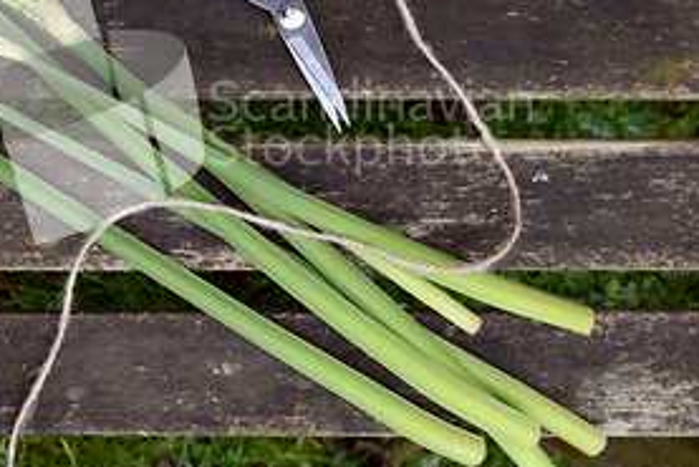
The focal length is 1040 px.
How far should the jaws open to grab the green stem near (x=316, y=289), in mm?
11mm
